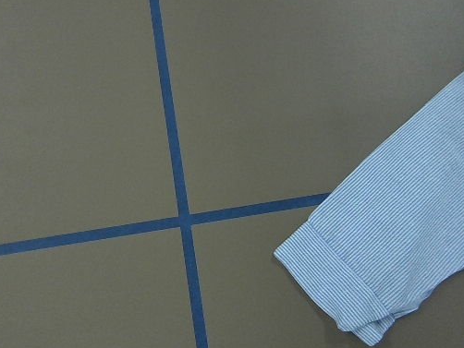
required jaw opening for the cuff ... 43 millimeters.
